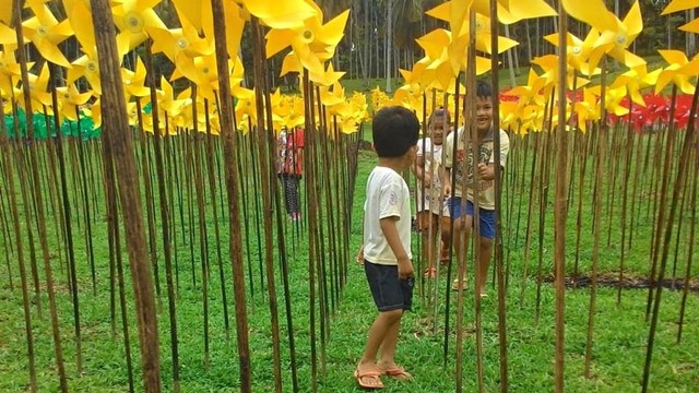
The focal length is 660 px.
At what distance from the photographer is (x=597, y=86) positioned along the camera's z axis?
6.18 metres

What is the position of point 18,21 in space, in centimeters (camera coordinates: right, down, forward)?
(-74, -39, 146)

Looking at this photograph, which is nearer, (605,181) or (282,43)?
(282,43)

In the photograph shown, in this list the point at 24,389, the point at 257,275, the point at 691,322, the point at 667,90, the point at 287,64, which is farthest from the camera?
the point at 667,90

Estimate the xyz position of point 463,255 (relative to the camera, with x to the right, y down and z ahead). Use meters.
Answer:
(0.37, 0.19, 2.11)

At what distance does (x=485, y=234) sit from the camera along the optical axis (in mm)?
4000

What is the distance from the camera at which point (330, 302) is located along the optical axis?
12.8 feet

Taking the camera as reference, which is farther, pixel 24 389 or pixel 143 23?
pixel 24 389

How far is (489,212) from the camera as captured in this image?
399cm

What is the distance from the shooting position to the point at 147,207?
2449 millimetres

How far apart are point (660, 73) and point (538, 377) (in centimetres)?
144

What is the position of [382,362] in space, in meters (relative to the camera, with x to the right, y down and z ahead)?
(0.14, 0.72, 2.86)

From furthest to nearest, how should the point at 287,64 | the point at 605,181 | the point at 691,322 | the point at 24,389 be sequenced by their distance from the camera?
the point at 605,181 > the point at 691,322 > the point at 24,389 > the point at 287,64

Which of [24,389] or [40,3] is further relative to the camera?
[24,389]

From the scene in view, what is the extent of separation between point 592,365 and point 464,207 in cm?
159

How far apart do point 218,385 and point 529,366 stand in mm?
1396

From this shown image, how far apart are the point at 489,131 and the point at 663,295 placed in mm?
1519

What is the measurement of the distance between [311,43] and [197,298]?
8.40 ft

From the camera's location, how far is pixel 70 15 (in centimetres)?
148

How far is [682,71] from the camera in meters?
2.52

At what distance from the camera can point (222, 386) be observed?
2857 millimetres

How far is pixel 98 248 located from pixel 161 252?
1.86 ft

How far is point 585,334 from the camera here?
3.40m
